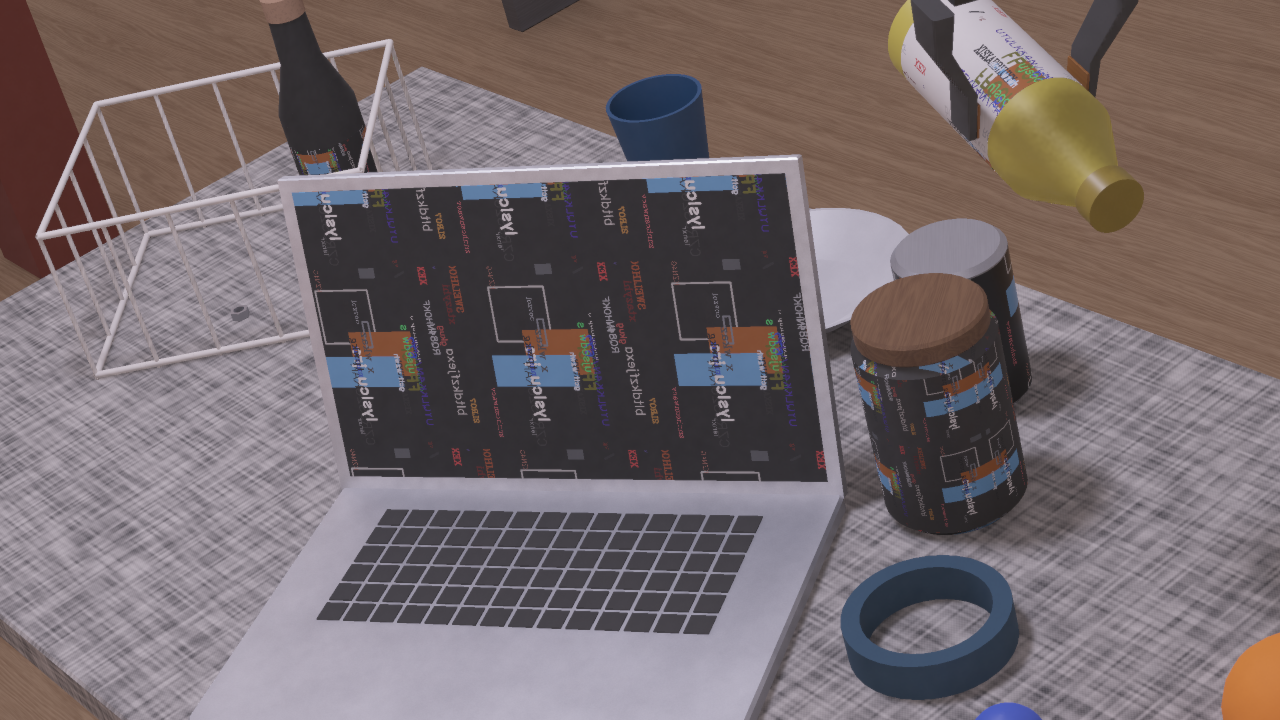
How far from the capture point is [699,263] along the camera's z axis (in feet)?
5.032

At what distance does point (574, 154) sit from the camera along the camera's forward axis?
6.738ft

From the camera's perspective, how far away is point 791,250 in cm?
150.8

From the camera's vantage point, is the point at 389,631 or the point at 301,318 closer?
the point at 389,631

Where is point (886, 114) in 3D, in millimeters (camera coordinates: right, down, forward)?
(342, -341, 3518)

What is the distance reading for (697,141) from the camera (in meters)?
1.894

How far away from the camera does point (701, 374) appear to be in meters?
1.562

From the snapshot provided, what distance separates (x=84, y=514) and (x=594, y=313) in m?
0.431

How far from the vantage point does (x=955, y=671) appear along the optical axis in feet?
4.557

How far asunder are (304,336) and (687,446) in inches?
16.92

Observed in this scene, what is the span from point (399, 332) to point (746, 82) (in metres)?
2.129

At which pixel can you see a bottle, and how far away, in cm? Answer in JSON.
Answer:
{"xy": [1025, 114], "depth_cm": 123.1}

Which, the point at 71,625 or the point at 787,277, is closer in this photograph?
the point at 787,277

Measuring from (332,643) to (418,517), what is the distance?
124 mm

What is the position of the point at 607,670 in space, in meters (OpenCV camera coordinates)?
(-0.019, 0.180, 1.468)

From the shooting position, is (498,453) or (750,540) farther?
(498,453)

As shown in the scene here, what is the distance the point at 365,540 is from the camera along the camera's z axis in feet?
5.374

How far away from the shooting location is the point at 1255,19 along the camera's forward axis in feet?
11.468
